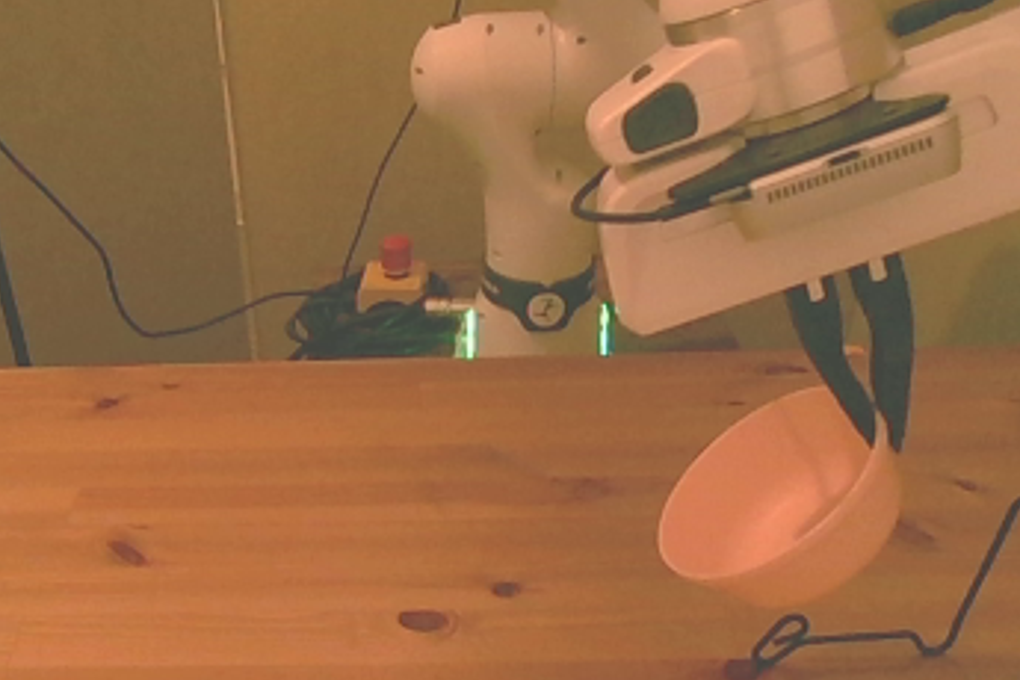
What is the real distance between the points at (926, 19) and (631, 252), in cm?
14.9
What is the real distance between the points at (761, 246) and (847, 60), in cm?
8.5
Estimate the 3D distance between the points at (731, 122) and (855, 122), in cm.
5.2
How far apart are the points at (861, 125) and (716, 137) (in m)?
0.063
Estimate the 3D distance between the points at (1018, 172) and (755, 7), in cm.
13.8
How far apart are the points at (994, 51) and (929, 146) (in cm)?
4.2
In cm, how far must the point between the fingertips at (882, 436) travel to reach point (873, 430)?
1.6
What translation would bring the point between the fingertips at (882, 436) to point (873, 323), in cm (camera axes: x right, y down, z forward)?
-1.8, -5.0, -3.2
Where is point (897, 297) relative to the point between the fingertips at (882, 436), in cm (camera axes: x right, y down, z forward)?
-1.0, -6.1, -3.8
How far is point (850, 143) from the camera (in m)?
0.494
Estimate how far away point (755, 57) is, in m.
0.461
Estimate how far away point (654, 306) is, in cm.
52.9
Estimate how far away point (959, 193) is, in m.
0.495
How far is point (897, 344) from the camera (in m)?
0.531
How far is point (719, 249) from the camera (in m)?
0.516
